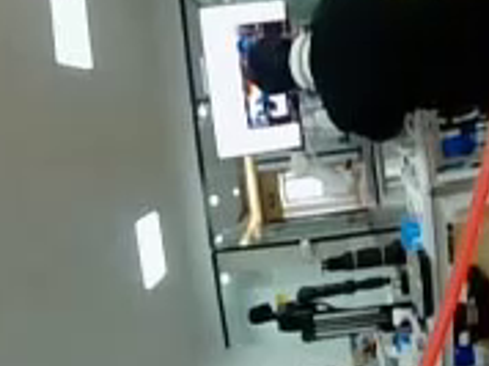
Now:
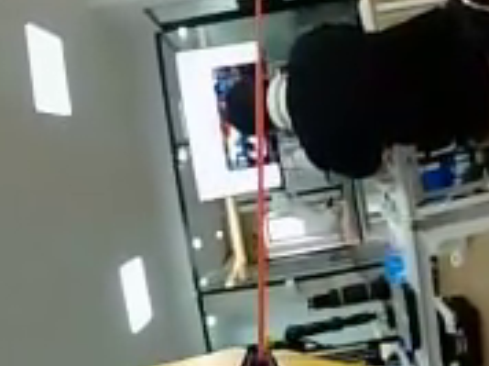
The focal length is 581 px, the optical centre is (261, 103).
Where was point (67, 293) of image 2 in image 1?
[82, 246]
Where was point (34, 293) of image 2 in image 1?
[49, 246]
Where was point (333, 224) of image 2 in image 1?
[351, 186]
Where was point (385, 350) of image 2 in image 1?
[397, 316]
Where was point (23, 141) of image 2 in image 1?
[40, 96]
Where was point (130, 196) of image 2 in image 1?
[147, 152]
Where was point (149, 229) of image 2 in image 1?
[166, 185]
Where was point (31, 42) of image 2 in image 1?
out of view
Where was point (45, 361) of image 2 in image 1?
[58, 315]
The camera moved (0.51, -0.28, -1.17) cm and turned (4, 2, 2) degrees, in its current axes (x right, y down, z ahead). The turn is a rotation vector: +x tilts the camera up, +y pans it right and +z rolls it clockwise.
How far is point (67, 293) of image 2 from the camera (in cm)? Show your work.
Same point in image 1: (82, 246)
Lens distortion: too large to triangulate
Estimated depth ≈ 342.4 cm
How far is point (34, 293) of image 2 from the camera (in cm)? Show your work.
Same point in image 1: (49, 246)
Lens distortion: too large to triangulate
Estimated depth ≈ 299.2 cm
